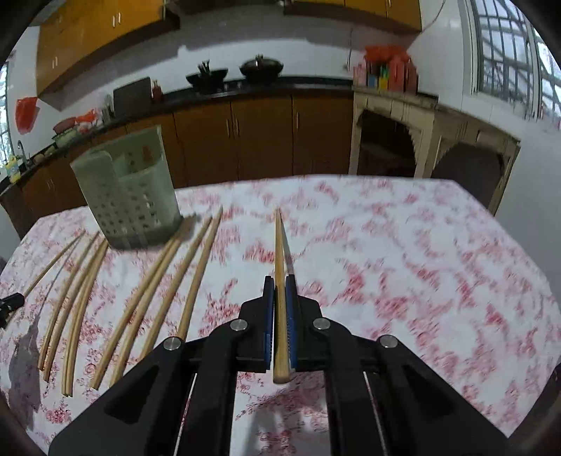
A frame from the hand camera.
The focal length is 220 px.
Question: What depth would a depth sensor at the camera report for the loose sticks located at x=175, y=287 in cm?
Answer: 20.8 cm

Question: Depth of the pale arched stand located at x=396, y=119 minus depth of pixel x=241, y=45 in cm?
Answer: -52.6 cm

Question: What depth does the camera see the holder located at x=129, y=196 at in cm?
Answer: 21.3 cm

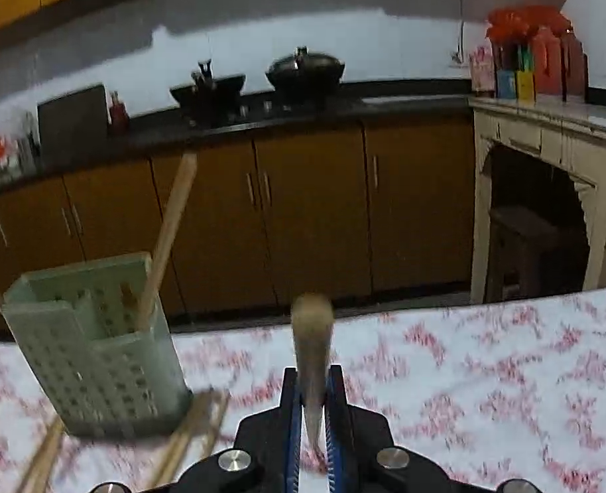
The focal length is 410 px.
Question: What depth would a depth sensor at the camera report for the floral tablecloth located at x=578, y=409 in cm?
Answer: 27.5 cm

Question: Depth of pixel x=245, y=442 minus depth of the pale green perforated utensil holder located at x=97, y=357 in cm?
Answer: -19.0 cm

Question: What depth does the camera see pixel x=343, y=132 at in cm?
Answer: 135.7 cm

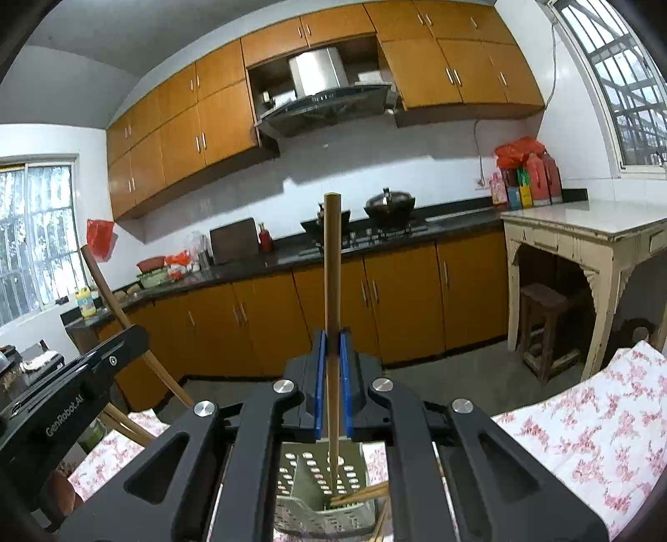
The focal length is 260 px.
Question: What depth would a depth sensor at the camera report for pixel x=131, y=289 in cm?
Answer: 177.3 cm

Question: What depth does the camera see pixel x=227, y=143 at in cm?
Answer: 141.2 cm

